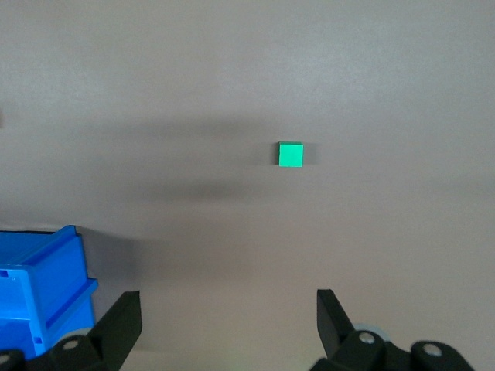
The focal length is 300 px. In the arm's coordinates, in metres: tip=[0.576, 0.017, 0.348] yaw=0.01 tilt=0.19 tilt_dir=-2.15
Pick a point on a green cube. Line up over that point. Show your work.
Green cube: pixel (291, 151)
Spot straight below the gripper: (263, 165)
Offset right in the image ≈ 0.043 m
Offset up in the image ≈ 0.029 m
Image right, in the arm's axes = (cos(yaw), sin(yaw)) = (cos(0.01), sin(0.01)) = (1.000, 0.010)
Image up, in the arm's axes = (-sin(yaw), cos(yaw)) = (-0.010, 1.000)
Move = offset right · image right + offset up · image up = 0.043 · (1.000, 0.010) + 0.029 · (-0.010, 1.000) = (0.043, 0.029) m
Goal = tip + move = (0.576, 0.017) + (0.043, 0.029) = (0.619, 0.046) m
Length of the move = √(0.043² + 0.029²) = 0.052 m
Lined up before moving (within 0.02 m)? 0.052 ≥ 0.02, so no
